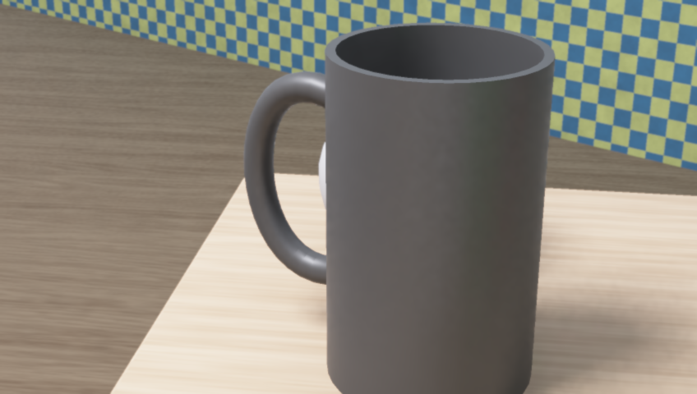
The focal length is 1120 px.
[INFO] closer one (point (601,189), the mug at (421,203)): the mug at (421,203)
[INFO] depth at point (627,38): 2.98m
[INFO] point (150,116) distance from lens: 3.38m
[INFO] point (175,284) camera depth: 2.35m
[INFO] the mug at (421,203)–point (163,46) distance: 3.93m
[INFO] point (343,26) distance from lens: 3.59m
